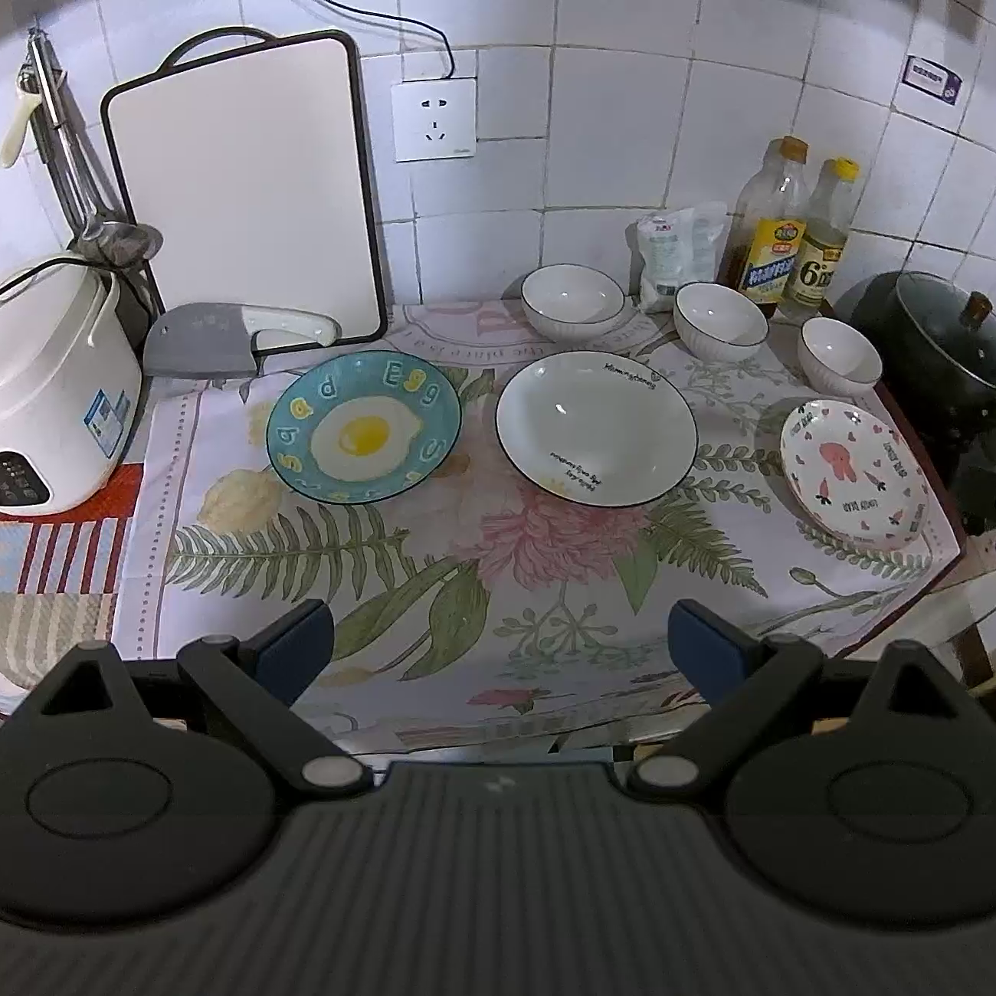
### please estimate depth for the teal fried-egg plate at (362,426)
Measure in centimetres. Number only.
59.9

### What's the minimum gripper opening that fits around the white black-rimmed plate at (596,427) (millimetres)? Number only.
213

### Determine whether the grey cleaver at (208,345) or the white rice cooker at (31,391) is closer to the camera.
white rice cooker

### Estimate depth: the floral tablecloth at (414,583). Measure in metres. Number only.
0.503

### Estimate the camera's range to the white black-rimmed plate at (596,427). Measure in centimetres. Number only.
59.1

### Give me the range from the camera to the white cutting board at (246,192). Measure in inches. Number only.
20.3

